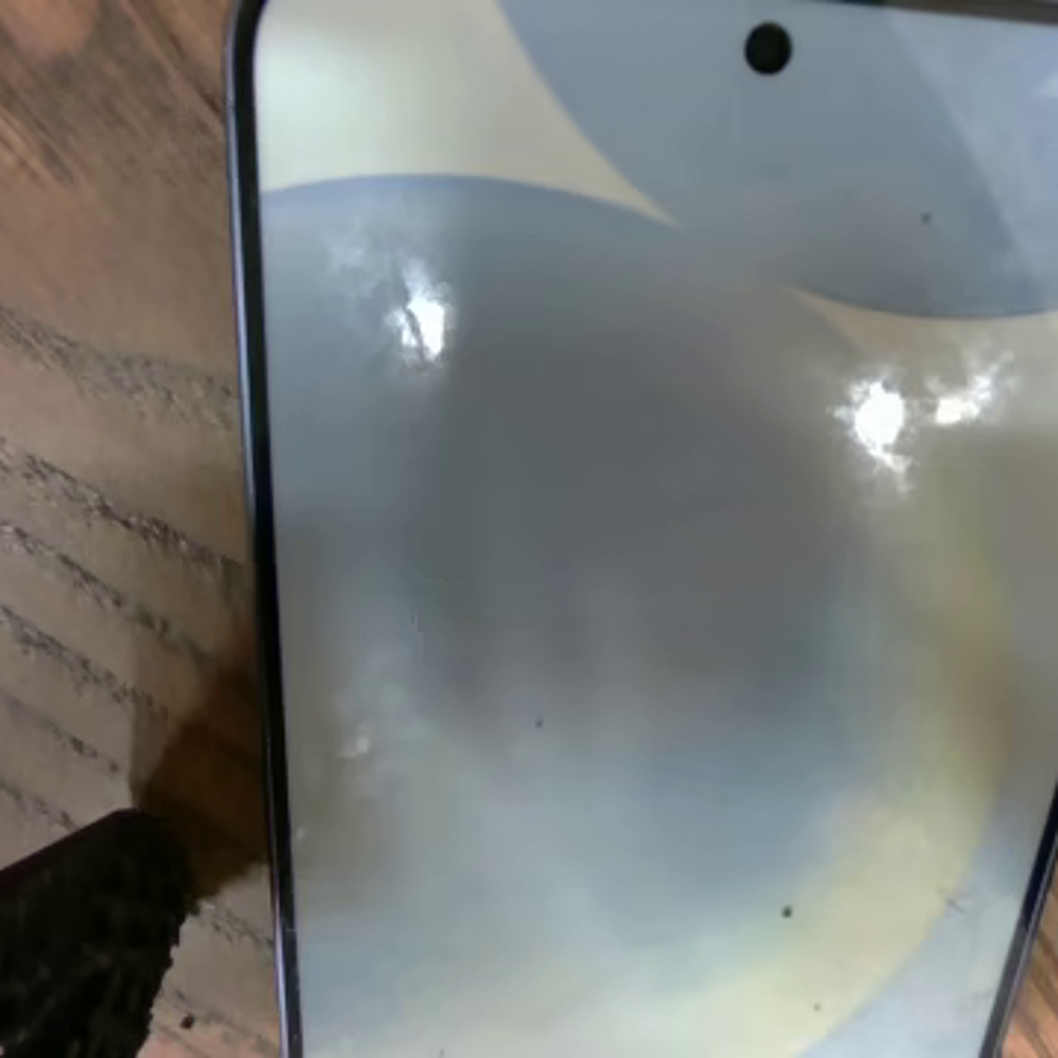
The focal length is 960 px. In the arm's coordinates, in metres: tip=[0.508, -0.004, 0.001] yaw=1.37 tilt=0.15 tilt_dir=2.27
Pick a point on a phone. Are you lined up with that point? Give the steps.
Phone: at (733, 277)
Where the gripper would land: (631, 869)
Error right in the image ≈ 0.008 m
Error up in the image ≈ 0.058 m
Image right, in the arm's axes = (cos(yaw), sin(yaw)) = (cos(1.37), sin(1.37)) = (0.199, 0.980)
Image up, in the arm's axes = (-sin(yaw), cos(yaw)) = (-0.980, 0.199)
Move = error right * image right + error up * image up = 0.008 * (0.199, 0.980) + 0.058 * (-0.980, 0.199) = (-0.055, 0.019) m
Target = tip + move = (0.508, -0.004) + (-0.055, 0.019) = (0.453, 0.015) m
Distance to move = sqrt((-0.055)^2 + 0.019^2) = 0.058 m
Lined up (within 0.02 m)? 0.058 >= 0.02, so no
